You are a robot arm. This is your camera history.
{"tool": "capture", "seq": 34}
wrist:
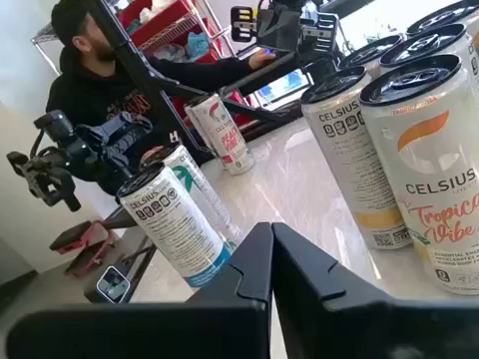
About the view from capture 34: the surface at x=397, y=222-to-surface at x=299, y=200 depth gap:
162 mm
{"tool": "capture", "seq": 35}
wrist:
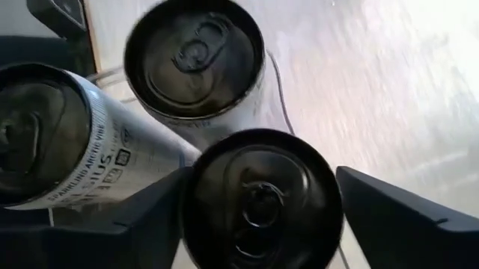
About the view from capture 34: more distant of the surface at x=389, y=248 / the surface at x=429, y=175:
the surface at x=389, y=248
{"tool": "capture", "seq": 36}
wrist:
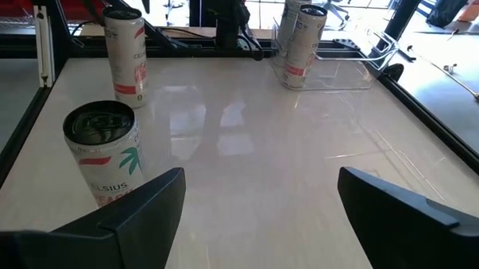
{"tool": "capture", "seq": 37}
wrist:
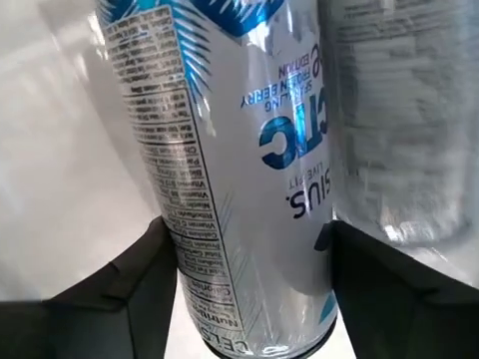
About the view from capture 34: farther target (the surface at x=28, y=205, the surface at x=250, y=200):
the surface at x=28, y=205
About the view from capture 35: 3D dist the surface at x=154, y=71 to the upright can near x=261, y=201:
65 mm
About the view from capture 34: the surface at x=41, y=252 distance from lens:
2879 mm
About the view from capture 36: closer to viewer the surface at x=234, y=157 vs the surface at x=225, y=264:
the surface at x=225, y=264
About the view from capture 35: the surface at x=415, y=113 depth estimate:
251 mm
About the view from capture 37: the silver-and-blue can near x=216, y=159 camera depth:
72 mm
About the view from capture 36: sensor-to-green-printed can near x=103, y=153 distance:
204 mm
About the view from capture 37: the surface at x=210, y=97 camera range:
67 mm
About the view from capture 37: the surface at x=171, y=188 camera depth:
79 mm
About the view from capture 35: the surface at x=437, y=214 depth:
63 mm
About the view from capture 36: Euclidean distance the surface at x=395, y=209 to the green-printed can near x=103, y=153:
202 mm
